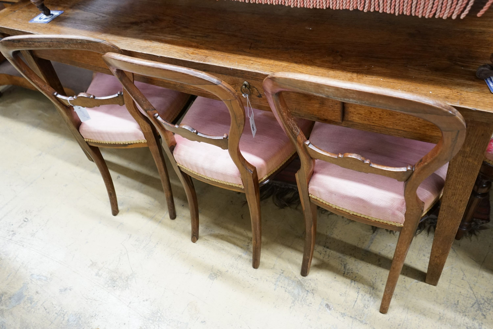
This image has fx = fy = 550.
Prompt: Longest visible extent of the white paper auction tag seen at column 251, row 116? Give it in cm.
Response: 13.7 cm

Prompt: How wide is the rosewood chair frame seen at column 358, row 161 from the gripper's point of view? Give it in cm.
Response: 42.7 cm

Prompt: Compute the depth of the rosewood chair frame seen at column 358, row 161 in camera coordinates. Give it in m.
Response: 1.471 m

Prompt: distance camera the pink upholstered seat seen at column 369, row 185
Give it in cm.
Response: 161.9 cm

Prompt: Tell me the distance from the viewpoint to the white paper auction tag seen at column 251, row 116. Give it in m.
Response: 1.669 m

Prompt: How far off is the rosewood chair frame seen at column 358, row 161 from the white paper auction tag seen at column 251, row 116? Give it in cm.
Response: 37.2 cm

